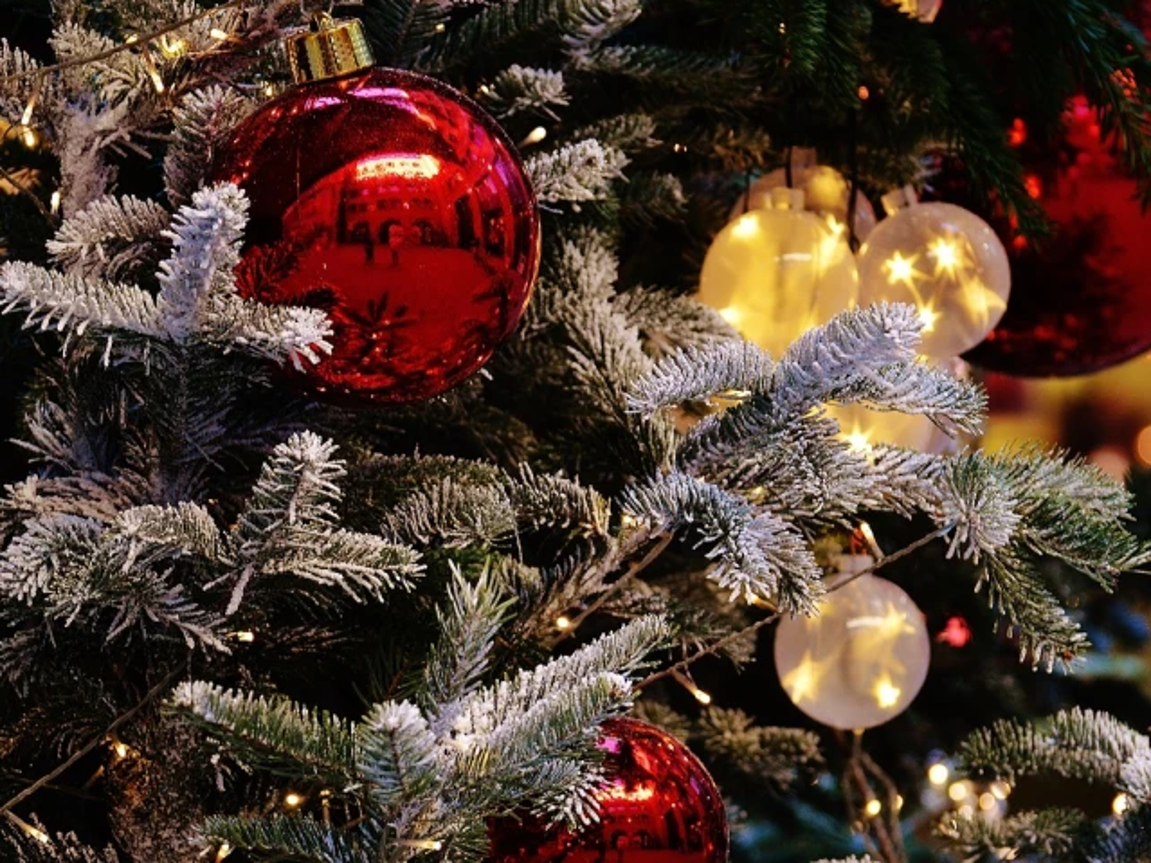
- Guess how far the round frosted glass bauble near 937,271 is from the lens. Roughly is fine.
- 69 centimetres.
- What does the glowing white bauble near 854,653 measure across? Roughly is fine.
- It measures about 5 centimetres.
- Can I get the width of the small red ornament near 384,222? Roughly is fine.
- About 9 centimetres.
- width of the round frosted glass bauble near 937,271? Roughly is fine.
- Somewhere near 5 centimetres.
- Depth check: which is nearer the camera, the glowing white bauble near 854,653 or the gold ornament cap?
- Going with the gold ornament cap.
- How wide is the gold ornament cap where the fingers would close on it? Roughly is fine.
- Around 2 centimetres, I'd say.
